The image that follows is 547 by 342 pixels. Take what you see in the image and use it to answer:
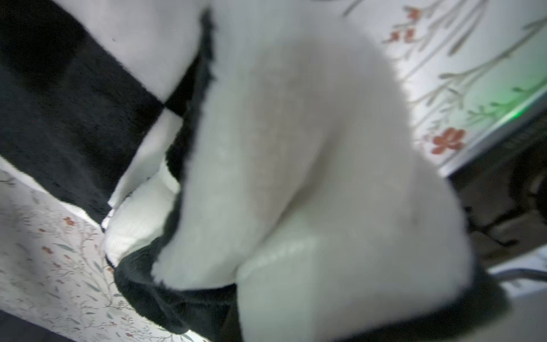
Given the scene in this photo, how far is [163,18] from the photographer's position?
0.094 metres

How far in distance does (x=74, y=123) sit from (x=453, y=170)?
9.61 inches

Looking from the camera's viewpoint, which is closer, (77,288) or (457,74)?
(457,74)

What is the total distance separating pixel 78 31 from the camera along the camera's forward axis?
0.104 m

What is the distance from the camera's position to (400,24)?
3.43 inches

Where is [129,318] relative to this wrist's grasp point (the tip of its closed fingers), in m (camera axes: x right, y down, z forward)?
(-0.249, 0.202, 0.252)

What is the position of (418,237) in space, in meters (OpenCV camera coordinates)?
(0.049, 0.021, 0.062)

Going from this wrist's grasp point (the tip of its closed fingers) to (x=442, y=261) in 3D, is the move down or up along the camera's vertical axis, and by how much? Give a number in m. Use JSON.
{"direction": "up", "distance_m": 0.024}

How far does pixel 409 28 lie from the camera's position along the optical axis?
0.087m

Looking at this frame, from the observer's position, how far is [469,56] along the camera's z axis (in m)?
0.088

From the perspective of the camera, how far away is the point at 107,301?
0.326 metres

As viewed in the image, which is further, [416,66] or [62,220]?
[62,220]

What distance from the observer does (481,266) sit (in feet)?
0.389

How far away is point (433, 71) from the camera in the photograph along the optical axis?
0.306 feet

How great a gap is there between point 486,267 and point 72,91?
28.2 centimetres

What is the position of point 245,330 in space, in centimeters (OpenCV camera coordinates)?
(-0.6, 4.5, 5.8)

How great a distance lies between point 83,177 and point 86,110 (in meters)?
0.051

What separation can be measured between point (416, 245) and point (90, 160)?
18.9 centimetres

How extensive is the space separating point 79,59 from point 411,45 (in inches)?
7.03

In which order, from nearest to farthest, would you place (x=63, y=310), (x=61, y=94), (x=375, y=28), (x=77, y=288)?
1. (x=375, y=28)
2. (x=61, y=94)
3. (x=77, y=288)
4. (x=63, y=310)

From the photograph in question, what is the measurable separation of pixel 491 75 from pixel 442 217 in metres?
0.068

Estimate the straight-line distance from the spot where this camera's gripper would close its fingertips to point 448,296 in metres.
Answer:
0.068

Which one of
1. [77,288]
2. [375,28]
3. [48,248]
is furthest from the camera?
[77,288]

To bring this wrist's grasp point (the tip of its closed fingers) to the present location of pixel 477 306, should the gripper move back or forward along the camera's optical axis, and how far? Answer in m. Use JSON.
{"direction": "back", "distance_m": 0.045}

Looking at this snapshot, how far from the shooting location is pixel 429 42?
8.8 centimetres

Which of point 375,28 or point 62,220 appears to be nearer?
point 375,28

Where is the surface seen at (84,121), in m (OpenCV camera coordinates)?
(-0.122, -0.029, 0.128)
